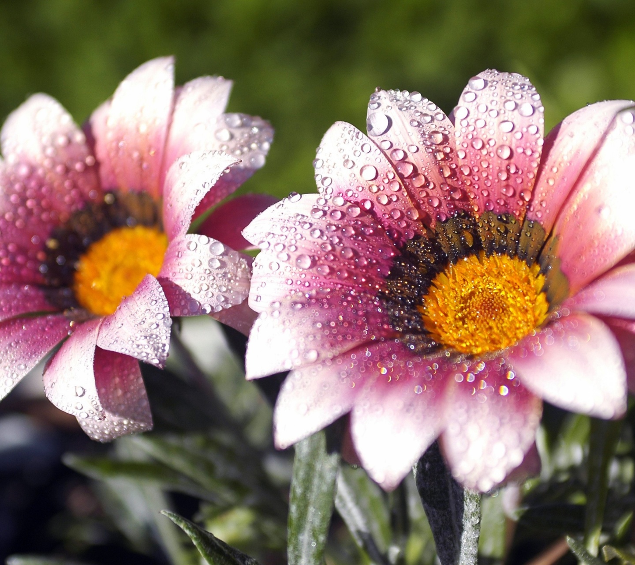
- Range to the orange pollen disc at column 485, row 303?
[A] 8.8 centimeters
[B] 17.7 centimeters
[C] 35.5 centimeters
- B
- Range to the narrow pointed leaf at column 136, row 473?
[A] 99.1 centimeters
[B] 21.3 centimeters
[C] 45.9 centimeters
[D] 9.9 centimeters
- B
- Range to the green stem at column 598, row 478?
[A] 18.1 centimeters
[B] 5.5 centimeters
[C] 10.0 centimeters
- A
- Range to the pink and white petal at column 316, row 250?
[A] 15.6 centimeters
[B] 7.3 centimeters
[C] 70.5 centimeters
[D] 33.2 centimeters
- A
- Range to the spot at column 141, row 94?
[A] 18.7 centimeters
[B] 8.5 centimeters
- A
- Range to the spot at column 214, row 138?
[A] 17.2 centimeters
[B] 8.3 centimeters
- A
